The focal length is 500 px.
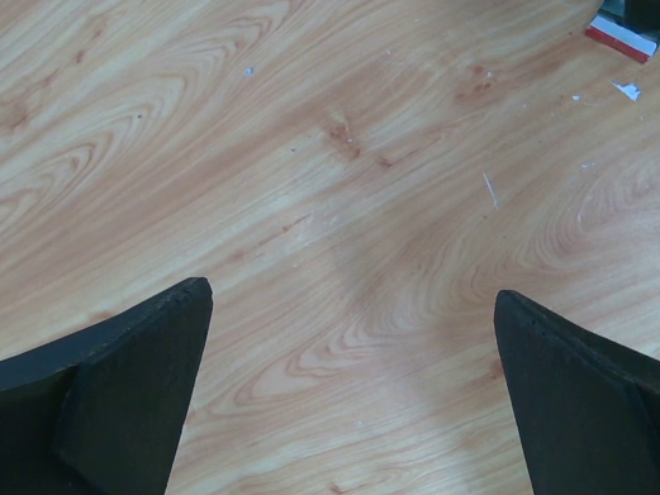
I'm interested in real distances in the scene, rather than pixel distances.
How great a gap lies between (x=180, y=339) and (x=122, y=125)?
0.903ft

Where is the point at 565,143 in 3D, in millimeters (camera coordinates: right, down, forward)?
(136, -60, 277)

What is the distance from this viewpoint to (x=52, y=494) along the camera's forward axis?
7.8 centimetres

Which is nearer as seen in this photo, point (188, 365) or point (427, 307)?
point (188, 365)

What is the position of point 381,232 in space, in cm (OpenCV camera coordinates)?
(3.2, -0.9, 30.6)

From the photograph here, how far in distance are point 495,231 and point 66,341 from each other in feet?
0.80

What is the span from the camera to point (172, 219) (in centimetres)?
34.5

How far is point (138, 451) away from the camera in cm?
10.6

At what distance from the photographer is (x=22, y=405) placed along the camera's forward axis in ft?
0.23

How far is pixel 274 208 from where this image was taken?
12.78 inches

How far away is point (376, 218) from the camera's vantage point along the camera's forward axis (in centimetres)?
30.6

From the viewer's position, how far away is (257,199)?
0.33m

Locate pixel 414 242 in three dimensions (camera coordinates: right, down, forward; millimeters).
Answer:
(52, -3, 300)

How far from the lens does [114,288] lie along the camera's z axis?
35.8 centimetres

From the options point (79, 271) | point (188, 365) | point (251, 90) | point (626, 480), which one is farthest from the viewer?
point (79, 271)

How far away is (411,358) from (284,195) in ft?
0.43

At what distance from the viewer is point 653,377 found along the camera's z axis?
0.08 metres

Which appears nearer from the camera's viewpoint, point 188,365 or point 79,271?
point 188,365

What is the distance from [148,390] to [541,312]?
9.2 centimetres

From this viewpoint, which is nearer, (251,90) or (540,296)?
(540,296)

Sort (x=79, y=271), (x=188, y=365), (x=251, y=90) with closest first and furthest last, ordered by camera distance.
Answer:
(x=188, y=365), (x=251, y=90), (x=79, y=271)

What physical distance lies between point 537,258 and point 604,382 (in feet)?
0.70

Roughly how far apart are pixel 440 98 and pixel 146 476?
10.08 inches
